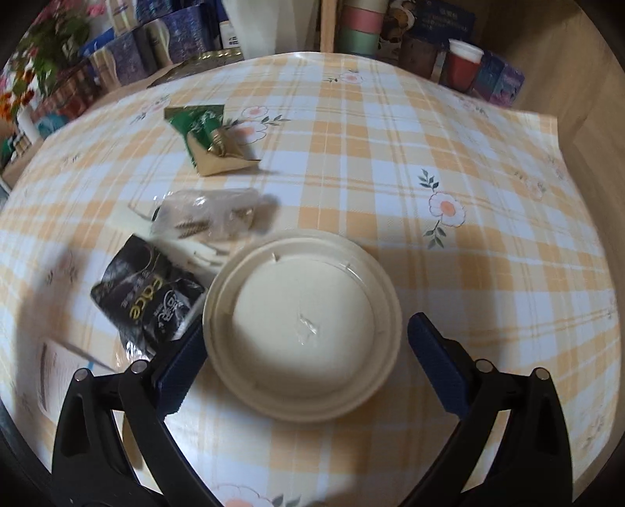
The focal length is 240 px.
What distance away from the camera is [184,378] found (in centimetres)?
7.3

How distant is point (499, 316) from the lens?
11.6 centimetres

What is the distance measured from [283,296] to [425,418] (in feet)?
0.332

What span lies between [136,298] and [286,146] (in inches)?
5.91

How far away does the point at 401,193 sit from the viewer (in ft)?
0.517

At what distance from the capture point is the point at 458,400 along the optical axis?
57mm

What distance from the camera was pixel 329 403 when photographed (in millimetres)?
95

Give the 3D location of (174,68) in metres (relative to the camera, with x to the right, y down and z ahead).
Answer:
(-0.329, -0.433, 0.372)

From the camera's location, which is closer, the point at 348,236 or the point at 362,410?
the point at 362,410

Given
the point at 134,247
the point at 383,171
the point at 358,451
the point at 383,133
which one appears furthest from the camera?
the point at 383,133

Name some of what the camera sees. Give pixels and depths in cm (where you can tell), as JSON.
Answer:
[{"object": "black wrapper", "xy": [146, 300], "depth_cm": 9.6}, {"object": "clear plastic bag", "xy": [211, 218]}, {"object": "cream round lid", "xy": [302, 323], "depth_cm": 11.5}, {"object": "white paper slip", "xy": [58, 367]}]

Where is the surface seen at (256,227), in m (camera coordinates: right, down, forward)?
(-0.034, -0.014, 0.141)

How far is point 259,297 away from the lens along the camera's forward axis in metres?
0.117

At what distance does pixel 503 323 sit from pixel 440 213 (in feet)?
0.292

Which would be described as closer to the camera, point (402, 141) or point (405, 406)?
point (405, 406)

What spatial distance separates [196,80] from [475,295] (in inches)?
16.69

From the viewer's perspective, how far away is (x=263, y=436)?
0.088 meters

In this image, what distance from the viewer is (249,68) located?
0.268 metres
